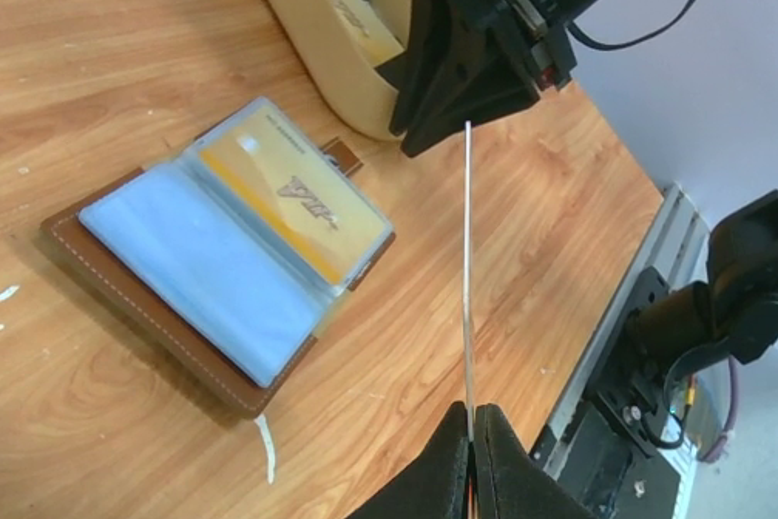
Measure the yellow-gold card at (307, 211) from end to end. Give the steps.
True size: about 9.4 cm
Edges: (222, 124), (363, 268)
Apparent size = sqrt((363 - 222)^2 + (268 - 124)^2) = 202 px
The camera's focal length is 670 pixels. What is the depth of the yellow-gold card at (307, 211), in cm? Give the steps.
Depth = focal length * true size / apparent size = 670 * 9.4 / 202 = 31.2 cm
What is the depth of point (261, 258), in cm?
29.8
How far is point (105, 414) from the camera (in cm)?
23.6
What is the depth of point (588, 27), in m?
0.717
